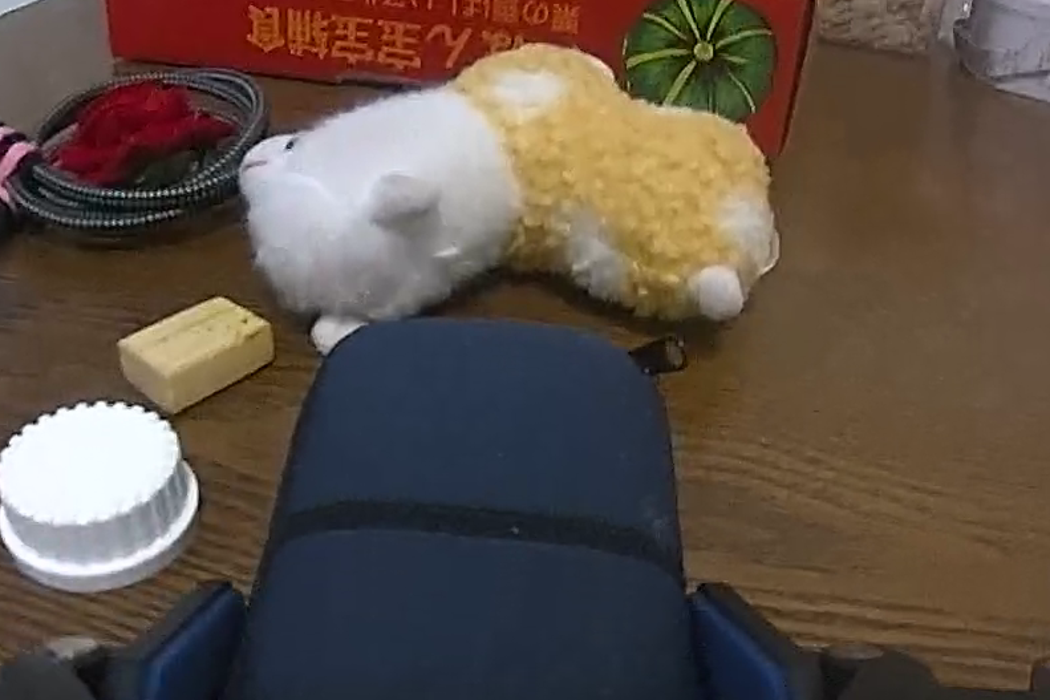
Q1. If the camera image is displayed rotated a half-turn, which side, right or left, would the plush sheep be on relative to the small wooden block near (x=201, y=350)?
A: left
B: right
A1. A

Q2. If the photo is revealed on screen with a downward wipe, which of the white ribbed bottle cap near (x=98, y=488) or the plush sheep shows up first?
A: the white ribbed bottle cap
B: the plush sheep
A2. B

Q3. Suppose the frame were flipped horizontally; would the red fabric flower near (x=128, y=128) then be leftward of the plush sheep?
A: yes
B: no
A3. B

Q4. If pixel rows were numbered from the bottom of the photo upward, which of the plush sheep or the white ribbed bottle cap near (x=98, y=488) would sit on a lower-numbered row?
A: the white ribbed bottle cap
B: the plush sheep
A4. A

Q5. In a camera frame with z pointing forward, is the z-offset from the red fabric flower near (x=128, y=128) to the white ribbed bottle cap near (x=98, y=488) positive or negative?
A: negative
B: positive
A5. A

